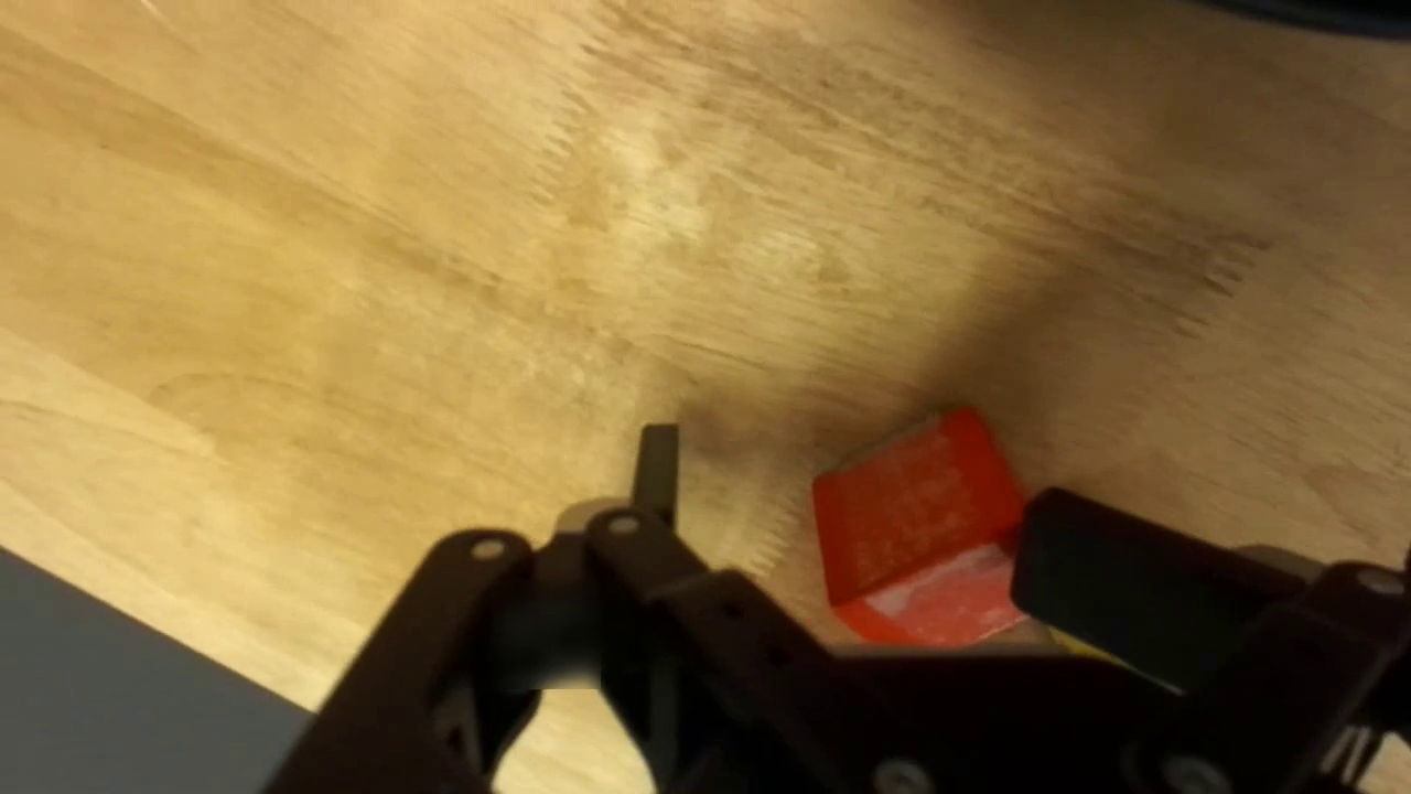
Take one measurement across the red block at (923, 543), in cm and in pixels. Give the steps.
True size ~ 4.0 cm
Edges: (828, 588), (1021, 499)
Size in pixels = sqrt((1021 - 828)**2 + (588 - 499)**2) = 213 px
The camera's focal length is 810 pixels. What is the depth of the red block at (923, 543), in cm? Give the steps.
Distance from the camera = focal length * true size / size in pixels = 810 * 4.0 / 213 = 15.2 cm
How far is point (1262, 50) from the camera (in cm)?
14.4
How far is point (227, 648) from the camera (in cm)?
24.1
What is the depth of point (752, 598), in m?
0.095
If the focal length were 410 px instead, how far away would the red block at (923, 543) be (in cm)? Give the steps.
Distance from the camera = focal length * true size / size in pixels = 410 * 4.0 / 213 = 7.7 cm
